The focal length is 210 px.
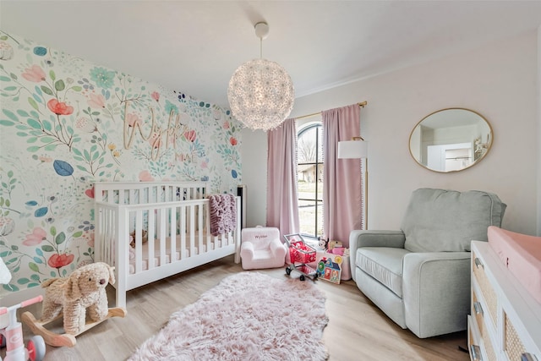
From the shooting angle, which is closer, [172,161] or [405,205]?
[405,205]

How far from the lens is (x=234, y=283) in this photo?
2.16 m

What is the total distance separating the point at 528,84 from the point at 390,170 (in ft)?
4.00

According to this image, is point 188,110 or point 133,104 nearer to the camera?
point 133,104

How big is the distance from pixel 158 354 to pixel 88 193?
180cm

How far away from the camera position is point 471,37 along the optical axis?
182 cm

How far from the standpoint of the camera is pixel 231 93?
1555 millimetres

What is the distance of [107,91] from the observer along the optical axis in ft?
7.63

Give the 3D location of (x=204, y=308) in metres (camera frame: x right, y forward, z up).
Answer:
(-0.54, 1.74, -1.06)

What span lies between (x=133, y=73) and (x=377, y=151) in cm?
301

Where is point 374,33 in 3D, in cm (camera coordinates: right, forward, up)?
(87, 177, 124)

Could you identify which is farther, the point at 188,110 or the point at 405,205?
the point at 188,110

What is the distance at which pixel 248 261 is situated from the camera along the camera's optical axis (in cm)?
254

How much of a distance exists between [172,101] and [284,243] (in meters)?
2.53

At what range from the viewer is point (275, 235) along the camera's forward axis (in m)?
2.83

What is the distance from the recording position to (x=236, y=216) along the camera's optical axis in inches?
107

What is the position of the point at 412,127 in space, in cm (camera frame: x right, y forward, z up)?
(153, 227, 58)

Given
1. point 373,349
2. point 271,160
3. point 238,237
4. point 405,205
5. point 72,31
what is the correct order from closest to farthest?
point 373,349
point 72,31
point 405,205
point 238,237
point 271,160

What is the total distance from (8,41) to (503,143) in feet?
14.3

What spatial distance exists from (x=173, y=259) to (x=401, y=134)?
9.12 feet

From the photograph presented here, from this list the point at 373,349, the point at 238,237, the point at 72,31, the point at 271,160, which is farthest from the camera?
the point at 271,160

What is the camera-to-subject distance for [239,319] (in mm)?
1604

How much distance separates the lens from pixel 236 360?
4.09 feet
